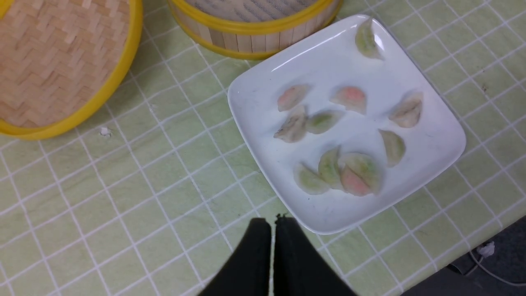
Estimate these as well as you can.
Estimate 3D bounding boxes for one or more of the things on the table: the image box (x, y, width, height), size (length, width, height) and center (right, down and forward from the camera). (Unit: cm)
white square plate: [228, 15, 238, 219]; [23.7, 23.6, 2.0]; [10.0, -3.5, 47.0] cm

